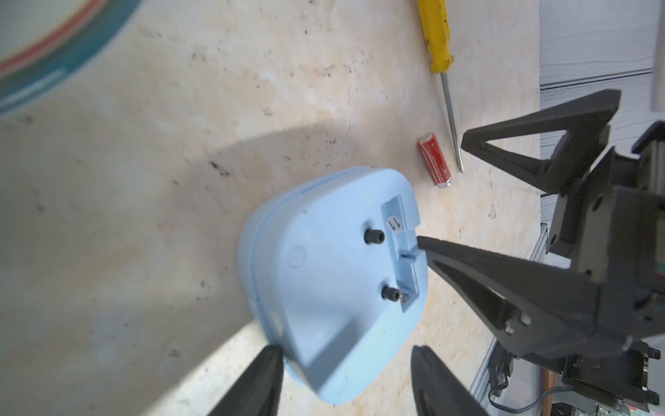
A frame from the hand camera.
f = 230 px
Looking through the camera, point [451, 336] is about 25.6 cm away.
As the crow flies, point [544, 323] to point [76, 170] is 17.3 cm.
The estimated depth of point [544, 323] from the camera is 9.5 cm.
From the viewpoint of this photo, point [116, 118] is 7.4 cm away.
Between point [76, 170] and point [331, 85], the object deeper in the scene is point [331, 85].
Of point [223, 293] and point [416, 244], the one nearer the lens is point [223, 293].
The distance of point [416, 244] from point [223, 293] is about 9.7 cm.
